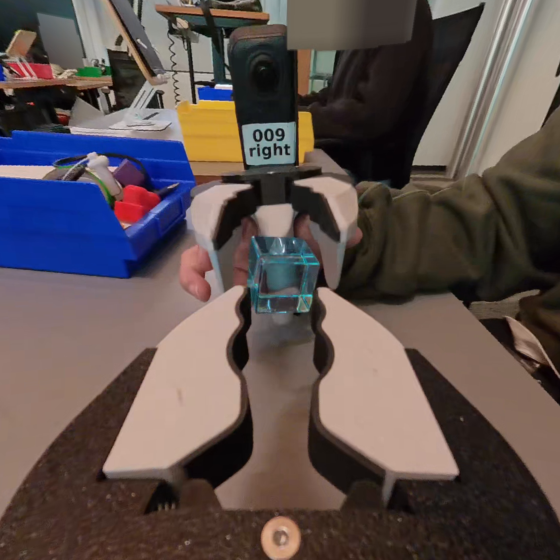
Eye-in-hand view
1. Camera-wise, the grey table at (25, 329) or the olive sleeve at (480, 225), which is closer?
grey table
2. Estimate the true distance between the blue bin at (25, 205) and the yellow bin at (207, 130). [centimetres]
49.0
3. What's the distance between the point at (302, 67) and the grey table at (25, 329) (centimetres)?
361.1
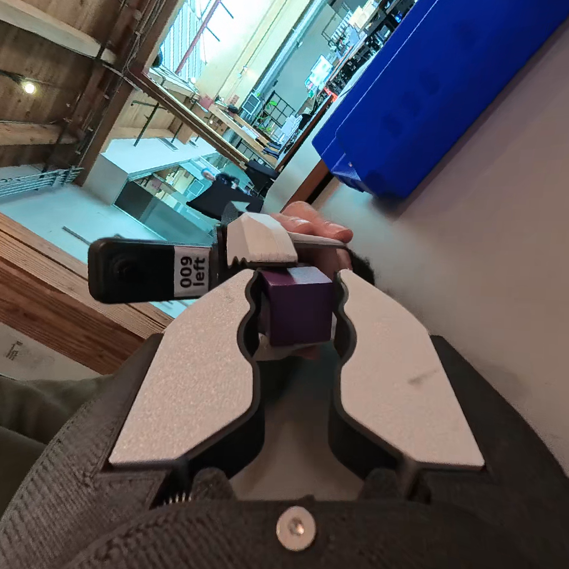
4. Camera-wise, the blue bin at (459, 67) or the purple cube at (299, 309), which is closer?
purple cube
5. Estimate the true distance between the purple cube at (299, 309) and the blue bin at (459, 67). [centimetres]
32.0
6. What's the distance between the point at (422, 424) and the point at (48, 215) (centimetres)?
522.9
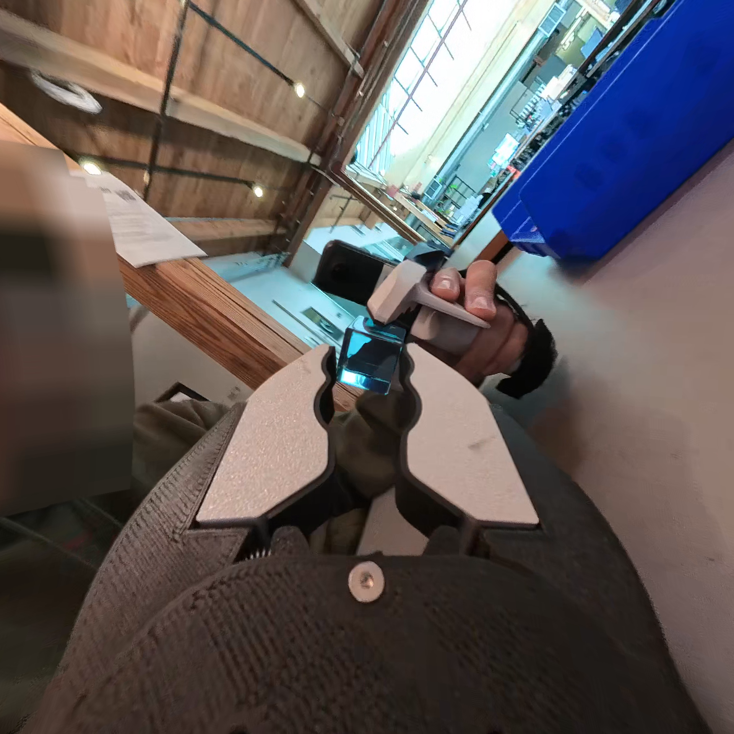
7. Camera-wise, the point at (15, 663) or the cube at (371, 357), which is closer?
cube at (371, 357)
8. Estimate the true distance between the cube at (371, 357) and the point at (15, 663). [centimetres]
31.5
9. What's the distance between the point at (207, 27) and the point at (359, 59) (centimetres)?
249.7
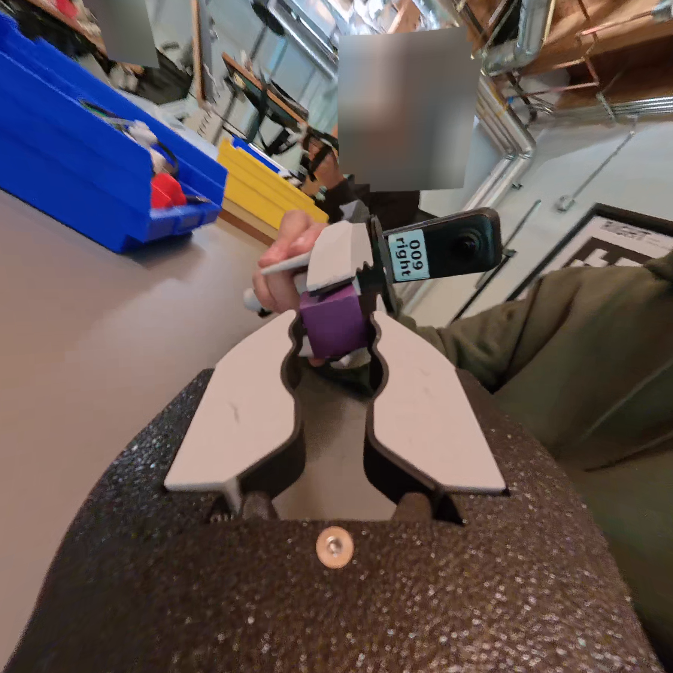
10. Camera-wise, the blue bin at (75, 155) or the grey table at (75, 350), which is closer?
grey table
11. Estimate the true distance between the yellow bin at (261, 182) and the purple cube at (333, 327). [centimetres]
69.6
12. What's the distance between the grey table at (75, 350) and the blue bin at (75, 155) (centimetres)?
17.7
